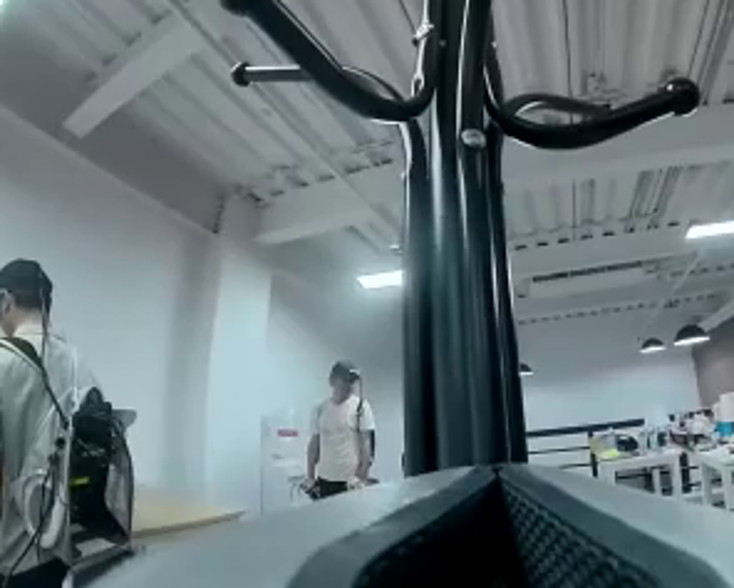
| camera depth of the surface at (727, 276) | 305.4 cm |
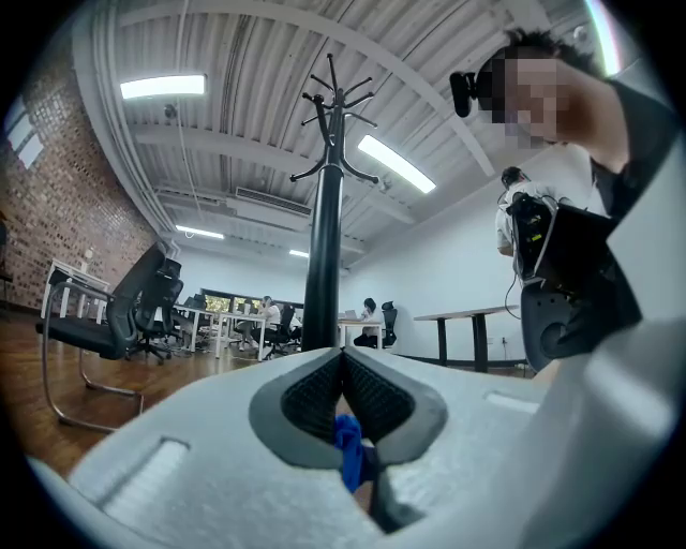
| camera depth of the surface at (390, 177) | 244.0 cm |
